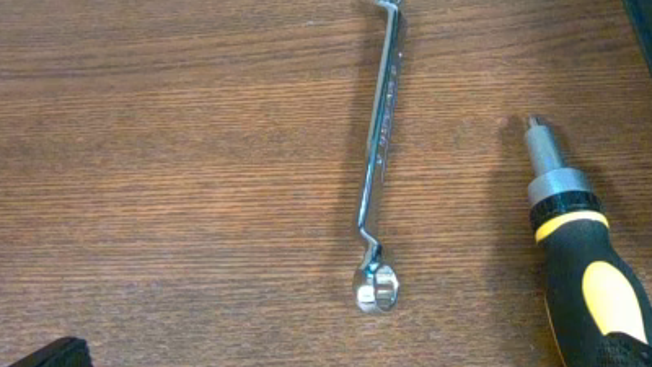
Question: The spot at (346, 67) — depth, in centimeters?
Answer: About 24.8 cm

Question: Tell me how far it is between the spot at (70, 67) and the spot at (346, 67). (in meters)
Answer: About 0.139 m

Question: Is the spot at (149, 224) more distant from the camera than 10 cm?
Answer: Yes

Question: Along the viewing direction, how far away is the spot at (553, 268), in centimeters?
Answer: About 17.2 cm

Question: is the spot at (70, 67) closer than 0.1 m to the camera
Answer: No

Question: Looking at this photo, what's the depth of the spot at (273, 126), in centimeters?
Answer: About 23.6 cm

